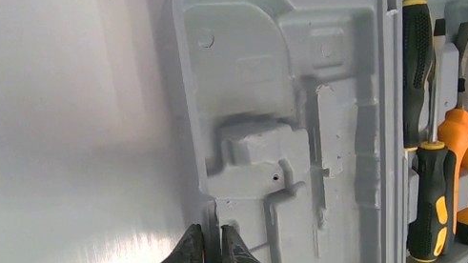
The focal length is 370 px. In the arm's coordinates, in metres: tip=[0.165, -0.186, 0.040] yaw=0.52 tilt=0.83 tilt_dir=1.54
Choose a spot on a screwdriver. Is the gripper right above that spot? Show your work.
Screwdriver: pixel (418, 54)
Spot straight below the gripper: (209, 233)
Gap right in the image ≈ 0.137 m
Gap up in the image ≈ 0.080 m
Image right, in the arm's axes = (cos(yaw), sin(yaw)) = (cos(0.52), sin(0.52)) = (0.868, 0.497)
Image up, in the arm's axes = (-sin(yaw), cos(yaw)) = (-0.497, 0.868)
Move = gap right × image right + gap up × image up = 0.137 × (0.868, 0.497) + 0.080 × (-0.497, 0.868) = (0.079, 0.138) m
New position = tip + move = (0.165, -0.186) + (0.079, 0.138) = (0.244, -0.048) m
Distance to move = √(0.079² + 0.138²) = 0.159 m
Lined up (within 0.02 m)? 0.159 ≥ 0.02, so no
